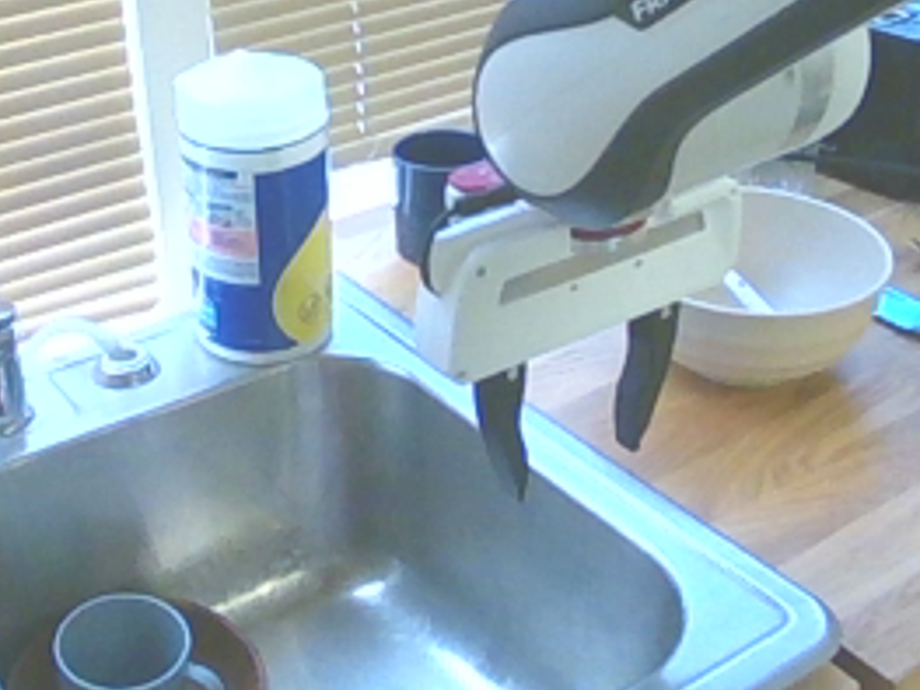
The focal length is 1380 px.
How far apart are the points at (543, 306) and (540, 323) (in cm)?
1.0
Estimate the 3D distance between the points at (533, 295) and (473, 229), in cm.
5.0
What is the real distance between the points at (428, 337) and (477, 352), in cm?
2.5
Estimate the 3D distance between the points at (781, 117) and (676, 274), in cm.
20.2
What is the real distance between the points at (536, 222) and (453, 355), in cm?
7.9
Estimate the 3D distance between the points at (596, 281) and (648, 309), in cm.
5.0
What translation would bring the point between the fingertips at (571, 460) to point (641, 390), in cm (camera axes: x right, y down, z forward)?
3.8, -4.1, -0.6
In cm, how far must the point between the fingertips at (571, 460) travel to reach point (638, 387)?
5.6
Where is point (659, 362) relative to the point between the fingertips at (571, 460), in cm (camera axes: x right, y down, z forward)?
4.8, -5.7, -0.8
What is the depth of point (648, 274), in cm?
73.9
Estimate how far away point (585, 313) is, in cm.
72.3
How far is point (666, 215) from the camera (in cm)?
72.2
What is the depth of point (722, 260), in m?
0.765
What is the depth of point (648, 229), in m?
0.731
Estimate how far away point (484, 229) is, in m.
0.685
